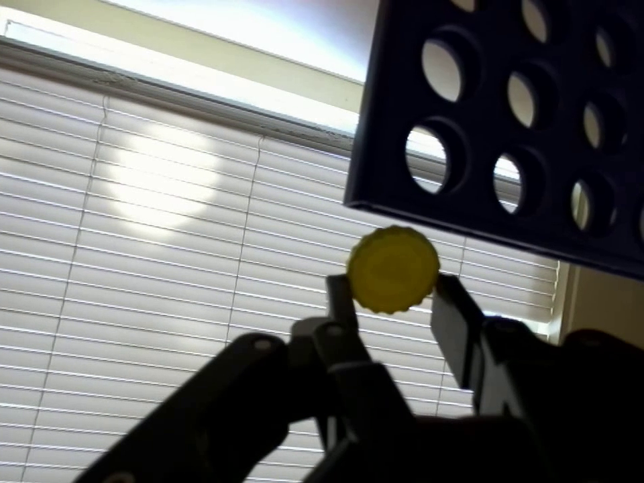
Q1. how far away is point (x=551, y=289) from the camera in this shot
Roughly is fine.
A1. 30 in

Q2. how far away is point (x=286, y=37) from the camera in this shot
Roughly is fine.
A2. 23 in

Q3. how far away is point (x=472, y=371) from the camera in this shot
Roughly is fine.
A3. 5 in

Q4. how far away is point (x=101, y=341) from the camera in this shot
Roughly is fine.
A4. 22 in

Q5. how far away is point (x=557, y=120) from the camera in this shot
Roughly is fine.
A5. 7 in

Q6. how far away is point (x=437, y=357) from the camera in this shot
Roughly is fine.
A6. 28 in

